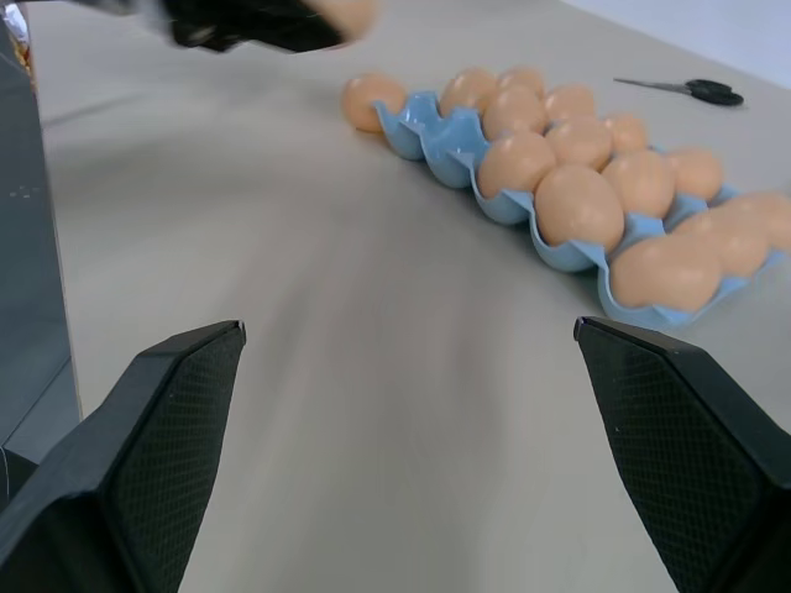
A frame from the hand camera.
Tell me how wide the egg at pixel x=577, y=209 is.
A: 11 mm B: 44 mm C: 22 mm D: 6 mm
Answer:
B
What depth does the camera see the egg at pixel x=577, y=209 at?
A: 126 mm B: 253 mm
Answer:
B
